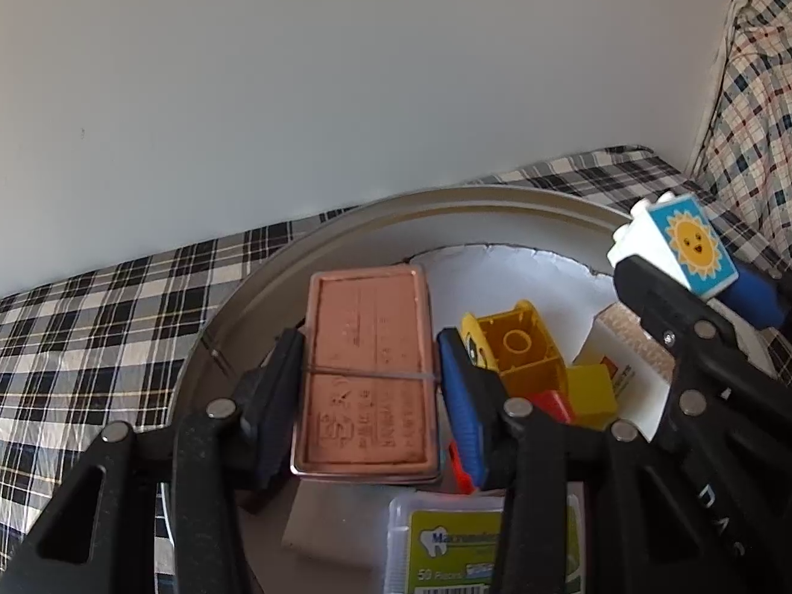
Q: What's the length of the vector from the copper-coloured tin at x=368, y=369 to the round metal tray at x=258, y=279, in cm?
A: Roughly 8.7 cm.
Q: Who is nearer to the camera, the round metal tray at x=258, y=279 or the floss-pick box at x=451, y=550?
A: The floss-pick box, by the look of it.
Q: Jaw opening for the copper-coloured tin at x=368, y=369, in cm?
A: Probably around 3.9 cm.
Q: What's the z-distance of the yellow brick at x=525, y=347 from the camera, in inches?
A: Maybe 5.8 in.
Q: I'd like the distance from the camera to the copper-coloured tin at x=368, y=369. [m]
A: Estimated at 0.105 m.
